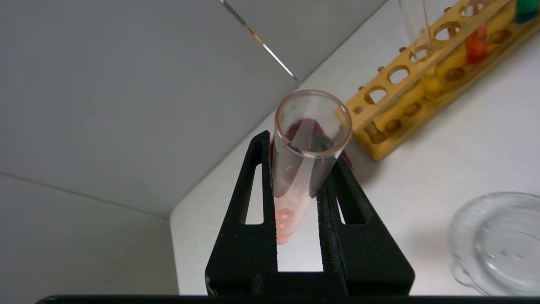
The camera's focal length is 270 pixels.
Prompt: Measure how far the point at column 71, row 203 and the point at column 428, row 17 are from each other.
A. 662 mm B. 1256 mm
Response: A

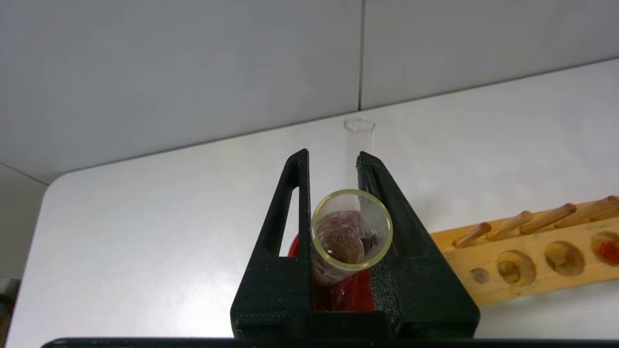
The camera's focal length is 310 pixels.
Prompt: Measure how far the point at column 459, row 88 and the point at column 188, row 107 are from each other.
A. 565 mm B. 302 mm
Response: B

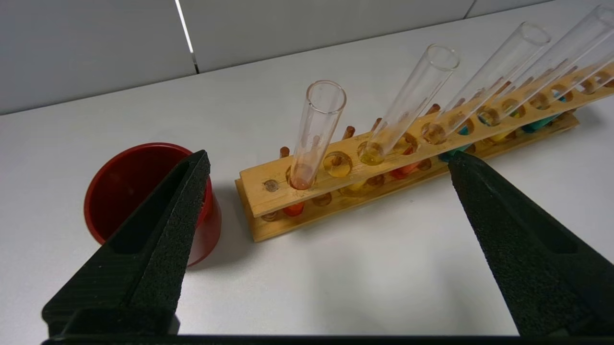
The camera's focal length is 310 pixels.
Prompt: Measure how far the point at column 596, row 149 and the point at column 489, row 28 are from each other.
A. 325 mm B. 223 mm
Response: B

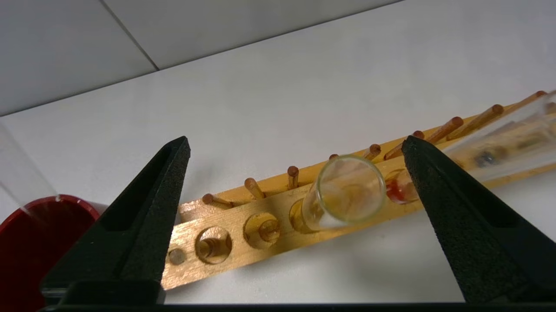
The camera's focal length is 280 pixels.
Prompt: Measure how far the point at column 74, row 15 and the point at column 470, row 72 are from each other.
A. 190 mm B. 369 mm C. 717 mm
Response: B

